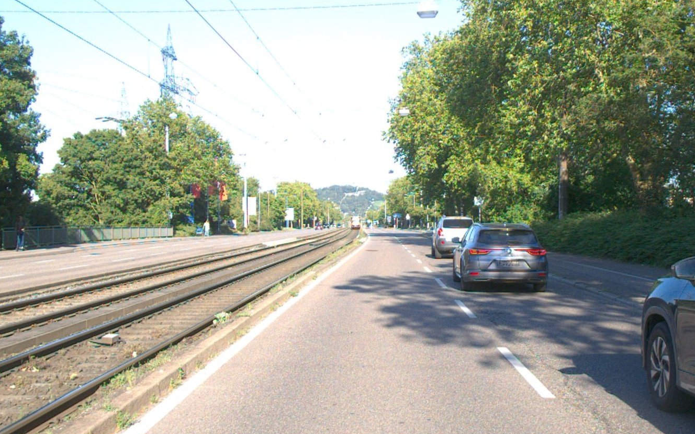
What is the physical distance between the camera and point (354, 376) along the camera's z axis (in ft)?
26.9

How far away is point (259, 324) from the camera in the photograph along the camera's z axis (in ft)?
40.8

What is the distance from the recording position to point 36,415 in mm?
8111

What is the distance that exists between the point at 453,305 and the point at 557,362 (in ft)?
19.2

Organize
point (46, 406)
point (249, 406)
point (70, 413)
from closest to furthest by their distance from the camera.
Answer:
point (249, 406) → point (70, 413) → point (46, 406)

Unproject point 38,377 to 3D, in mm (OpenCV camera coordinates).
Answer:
(-3587, 1789, 10122)

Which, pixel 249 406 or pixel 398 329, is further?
pixel 398 329

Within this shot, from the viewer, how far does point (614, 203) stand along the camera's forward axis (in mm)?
40049

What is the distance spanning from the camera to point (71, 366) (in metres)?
10.8

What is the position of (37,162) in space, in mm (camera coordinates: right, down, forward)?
(-17720, -2989, 49762)

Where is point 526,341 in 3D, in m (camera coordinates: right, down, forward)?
(2.27, 1.51, 10.63)

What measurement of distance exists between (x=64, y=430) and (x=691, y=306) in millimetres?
4923

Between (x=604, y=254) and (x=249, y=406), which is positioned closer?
(x=249, y=406)

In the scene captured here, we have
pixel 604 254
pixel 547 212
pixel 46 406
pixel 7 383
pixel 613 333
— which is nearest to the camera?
pixel 46 406

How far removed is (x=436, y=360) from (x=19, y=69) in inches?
1743

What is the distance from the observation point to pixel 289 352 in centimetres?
983

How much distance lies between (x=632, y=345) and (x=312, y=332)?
4.20 meters

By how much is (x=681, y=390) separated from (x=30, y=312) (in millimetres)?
14466

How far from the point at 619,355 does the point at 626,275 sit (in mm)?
13320

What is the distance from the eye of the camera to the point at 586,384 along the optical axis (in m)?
7.80

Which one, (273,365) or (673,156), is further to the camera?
(673,156)

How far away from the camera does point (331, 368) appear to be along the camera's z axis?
8.73 meters

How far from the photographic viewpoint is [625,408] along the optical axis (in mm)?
6861
